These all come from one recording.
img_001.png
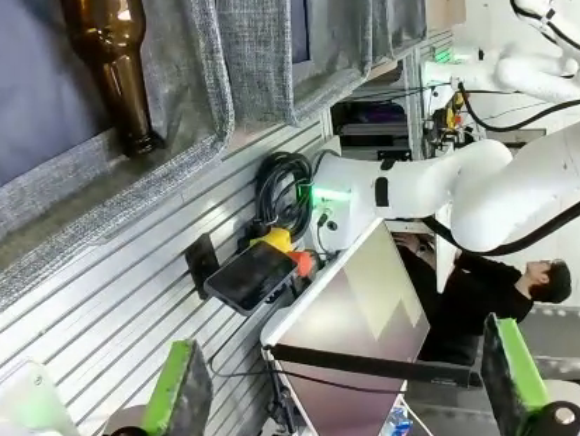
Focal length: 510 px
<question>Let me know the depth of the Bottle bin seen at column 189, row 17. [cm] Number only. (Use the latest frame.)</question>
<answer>34.8</answer>
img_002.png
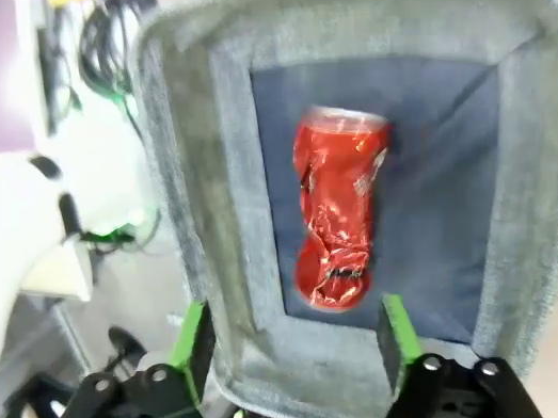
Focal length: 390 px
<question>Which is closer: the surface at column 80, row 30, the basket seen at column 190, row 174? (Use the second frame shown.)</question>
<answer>basket seen at column 190, row 174</answer>
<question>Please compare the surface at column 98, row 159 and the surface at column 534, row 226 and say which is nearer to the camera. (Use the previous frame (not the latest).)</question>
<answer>surface at column 98, row 159</answer>
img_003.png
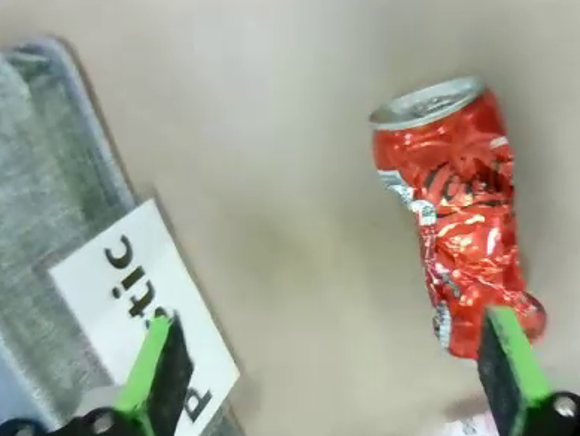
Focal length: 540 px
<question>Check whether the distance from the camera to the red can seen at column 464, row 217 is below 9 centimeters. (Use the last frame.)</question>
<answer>No.</answer>
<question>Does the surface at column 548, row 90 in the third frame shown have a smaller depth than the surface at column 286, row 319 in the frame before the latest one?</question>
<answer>Yes.</answer>
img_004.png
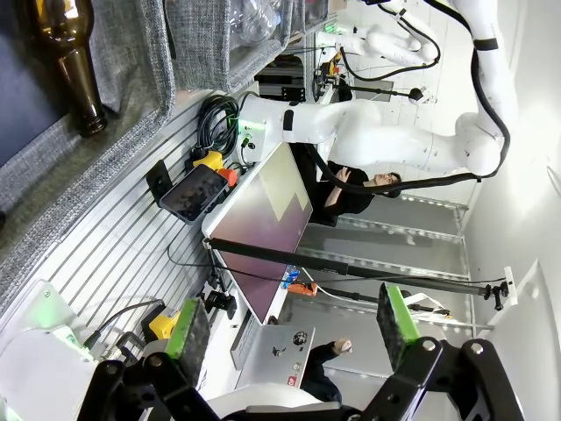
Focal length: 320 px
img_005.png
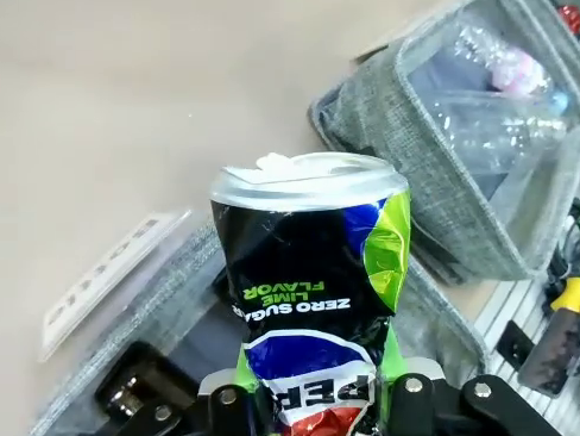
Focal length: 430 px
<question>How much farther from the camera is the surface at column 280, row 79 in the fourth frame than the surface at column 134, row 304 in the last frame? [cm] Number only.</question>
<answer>179.5</answer>
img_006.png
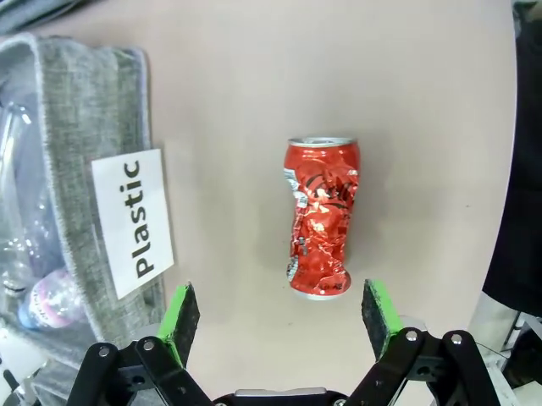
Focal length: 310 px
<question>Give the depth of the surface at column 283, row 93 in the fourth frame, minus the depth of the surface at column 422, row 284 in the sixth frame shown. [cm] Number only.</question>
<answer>162.2</answer>
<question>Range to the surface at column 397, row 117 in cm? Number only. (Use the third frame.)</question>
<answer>22.5</answer>
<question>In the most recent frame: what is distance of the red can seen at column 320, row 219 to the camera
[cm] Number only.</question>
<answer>22.0</answer>
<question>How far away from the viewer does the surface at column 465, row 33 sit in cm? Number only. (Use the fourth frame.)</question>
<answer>242.6</answer>
